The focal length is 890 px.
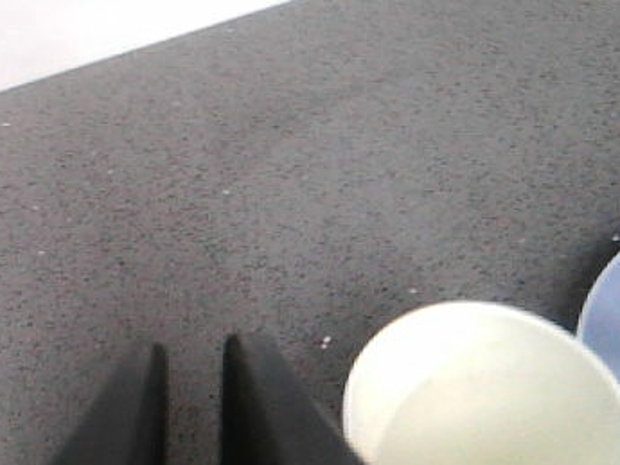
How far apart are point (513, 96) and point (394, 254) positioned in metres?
0.146

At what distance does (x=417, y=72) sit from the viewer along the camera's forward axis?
595mm

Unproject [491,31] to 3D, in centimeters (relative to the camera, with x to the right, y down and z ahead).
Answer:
(12.2, -13.7, 61.5)

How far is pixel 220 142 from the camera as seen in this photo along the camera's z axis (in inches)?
22.14

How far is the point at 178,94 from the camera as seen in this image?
0.590m

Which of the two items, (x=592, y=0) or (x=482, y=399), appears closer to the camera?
(x=482, y=399)

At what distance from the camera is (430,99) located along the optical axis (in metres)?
0.581

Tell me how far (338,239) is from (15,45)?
0.899 ft

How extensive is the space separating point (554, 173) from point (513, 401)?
224mm

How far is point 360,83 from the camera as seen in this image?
592 millimetres

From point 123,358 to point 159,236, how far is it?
0.082m

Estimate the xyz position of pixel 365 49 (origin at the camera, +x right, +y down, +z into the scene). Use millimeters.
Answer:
(39, -126, 612)

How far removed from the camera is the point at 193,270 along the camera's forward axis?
1.655 ft

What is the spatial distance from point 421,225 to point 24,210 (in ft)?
0.789

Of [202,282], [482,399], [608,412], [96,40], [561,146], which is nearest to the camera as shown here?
[608,412]

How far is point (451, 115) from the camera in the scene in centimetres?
57.2

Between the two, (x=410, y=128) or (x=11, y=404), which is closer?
(x=11, y=404)

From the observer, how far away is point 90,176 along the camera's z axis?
55.0 cm

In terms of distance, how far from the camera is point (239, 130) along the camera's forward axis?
1.864 ft

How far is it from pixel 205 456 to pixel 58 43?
0.324 metres

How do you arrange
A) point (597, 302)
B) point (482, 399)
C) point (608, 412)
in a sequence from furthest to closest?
point (597, 302) → point (482, 399) → point (608, 412)

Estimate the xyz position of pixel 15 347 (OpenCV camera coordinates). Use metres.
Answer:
(-0.161, 0.064, 0.478)
